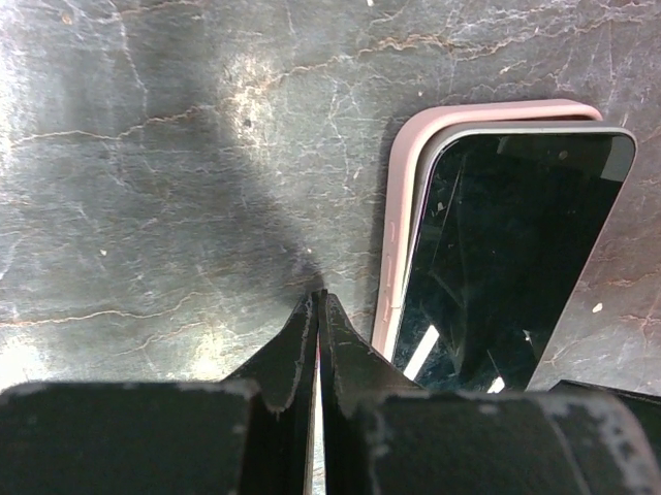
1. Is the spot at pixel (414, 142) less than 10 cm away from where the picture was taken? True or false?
False.
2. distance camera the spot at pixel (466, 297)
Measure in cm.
16.1 cm.
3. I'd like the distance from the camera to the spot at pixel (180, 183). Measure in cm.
11.4 cm.
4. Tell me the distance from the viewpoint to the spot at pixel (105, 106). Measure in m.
0.098 m.
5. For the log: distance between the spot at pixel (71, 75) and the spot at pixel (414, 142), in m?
0.085 m.
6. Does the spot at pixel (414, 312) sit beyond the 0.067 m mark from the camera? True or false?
True.
